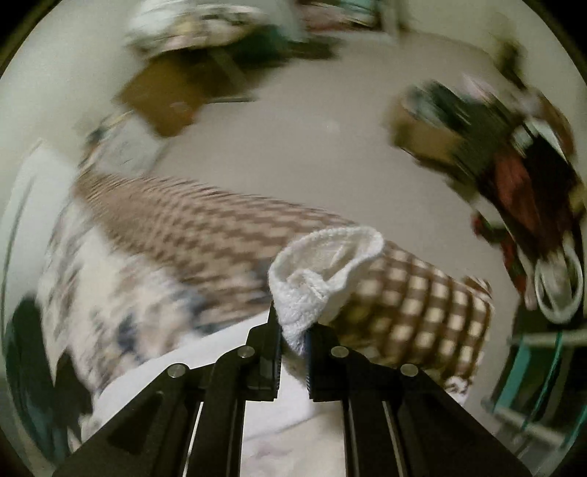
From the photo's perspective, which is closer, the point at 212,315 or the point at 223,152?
the point at 212,315

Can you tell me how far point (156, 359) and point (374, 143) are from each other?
2.979 feet

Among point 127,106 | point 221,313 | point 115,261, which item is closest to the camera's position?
point 221,313

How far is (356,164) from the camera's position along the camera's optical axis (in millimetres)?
751

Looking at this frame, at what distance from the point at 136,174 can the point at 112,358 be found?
4.104 ft

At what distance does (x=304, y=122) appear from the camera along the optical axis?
2.988 feet

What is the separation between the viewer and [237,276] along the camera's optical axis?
10.17 inches

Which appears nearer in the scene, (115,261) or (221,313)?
(221,313)

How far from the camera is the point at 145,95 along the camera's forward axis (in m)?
0.940

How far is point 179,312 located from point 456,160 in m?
0.829

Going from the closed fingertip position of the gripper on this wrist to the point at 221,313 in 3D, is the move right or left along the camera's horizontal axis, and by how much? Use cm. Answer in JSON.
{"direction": "left", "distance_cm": 8.0}

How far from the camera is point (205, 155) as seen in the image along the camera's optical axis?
107.0 centimetres

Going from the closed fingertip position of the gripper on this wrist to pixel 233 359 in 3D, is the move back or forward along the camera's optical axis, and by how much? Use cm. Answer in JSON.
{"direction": "back", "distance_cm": 5.4}

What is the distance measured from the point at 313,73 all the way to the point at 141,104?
3.562 feet

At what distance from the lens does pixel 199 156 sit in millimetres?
1087

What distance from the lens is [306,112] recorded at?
93.2 centimetres

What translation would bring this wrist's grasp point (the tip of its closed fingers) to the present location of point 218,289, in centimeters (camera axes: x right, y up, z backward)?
(-8.6, -1.2, -12.9)

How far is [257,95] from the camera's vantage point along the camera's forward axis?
1129 millimetres

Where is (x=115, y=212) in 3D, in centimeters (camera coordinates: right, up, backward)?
(-45.2, 9.4, -45.3)

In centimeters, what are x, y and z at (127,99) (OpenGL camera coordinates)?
(-104.8, 96.1, -93.5)

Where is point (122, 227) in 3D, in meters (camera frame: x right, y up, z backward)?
(-0.374, 0.047, -0.403)

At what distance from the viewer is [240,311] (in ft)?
0.783

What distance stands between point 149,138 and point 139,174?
241 mm

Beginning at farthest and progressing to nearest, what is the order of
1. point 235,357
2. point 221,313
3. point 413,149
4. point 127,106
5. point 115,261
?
point 127,106
point 413,149
point 115,261
point 221,313
point 235,357

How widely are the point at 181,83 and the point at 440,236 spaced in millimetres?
1694

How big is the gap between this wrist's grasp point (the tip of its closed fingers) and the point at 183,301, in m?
0.201
